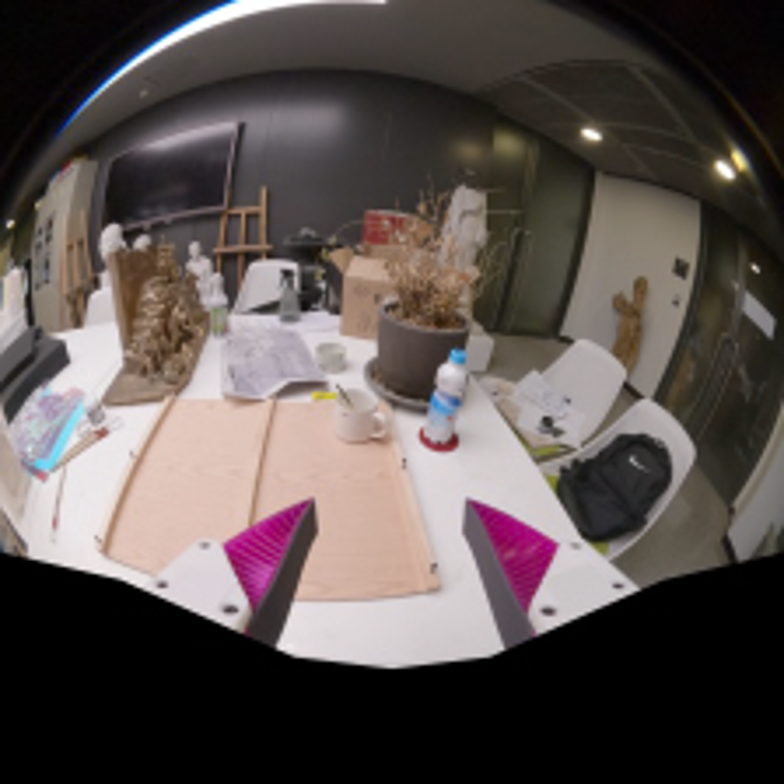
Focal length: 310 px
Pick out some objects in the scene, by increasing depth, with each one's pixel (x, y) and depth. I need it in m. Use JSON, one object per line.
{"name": "beige wooden drawing board", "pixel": [208, 470], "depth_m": 0.480}
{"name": "plastic water bottle", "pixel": [453, 379], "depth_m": 0.561}
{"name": "white mug", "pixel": [358, 421], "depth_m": 0.583}
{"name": "bronze sculpture", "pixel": [162, 323], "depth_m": 0.654}
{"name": "black backpack", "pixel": [610, 495], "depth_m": 0.760}
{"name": "newspaper", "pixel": [257, 358], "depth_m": 0.838}
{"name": "cardboard box", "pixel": [365, 281], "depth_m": 0.955}
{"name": "plastic water bottle", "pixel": [288, 302], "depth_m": 1.071}
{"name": "white chair", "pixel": [586, 372], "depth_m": 1.268}
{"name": "white chair", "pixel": [260, 285], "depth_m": 1.775}
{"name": "wooden easel", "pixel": [264, 246], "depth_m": 2.146}

